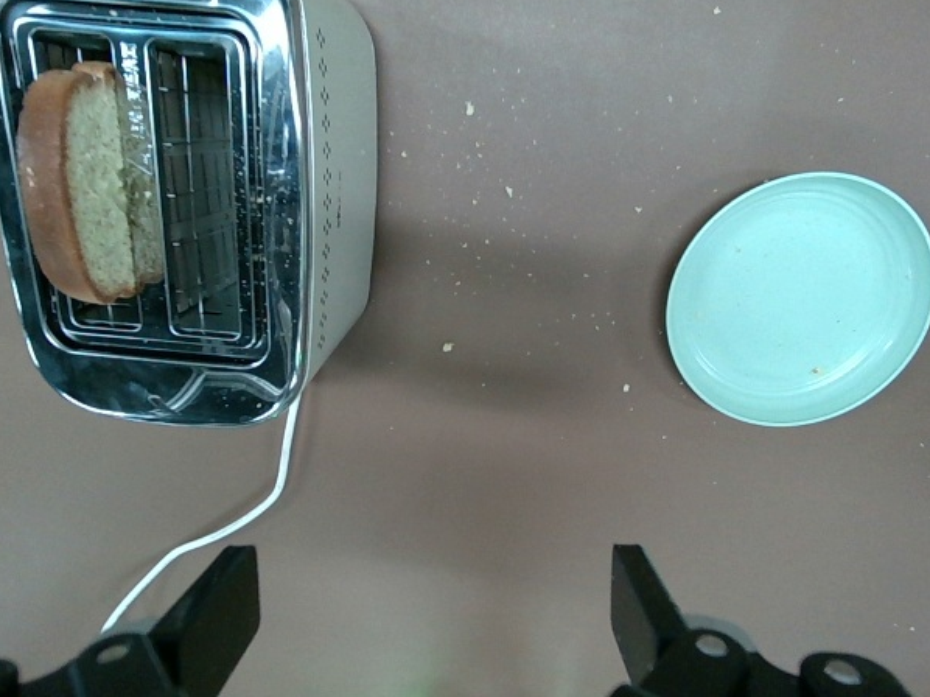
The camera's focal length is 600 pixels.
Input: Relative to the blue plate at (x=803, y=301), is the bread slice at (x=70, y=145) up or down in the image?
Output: up
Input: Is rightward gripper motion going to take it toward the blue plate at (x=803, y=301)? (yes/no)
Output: Yes.
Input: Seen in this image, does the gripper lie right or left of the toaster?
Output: right
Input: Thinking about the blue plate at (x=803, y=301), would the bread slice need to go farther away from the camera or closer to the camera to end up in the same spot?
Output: farther
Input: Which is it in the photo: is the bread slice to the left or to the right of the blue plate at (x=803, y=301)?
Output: left
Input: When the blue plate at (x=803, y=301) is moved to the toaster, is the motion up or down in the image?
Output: up
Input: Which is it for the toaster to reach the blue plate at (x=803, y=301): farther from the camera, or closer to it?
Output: farther
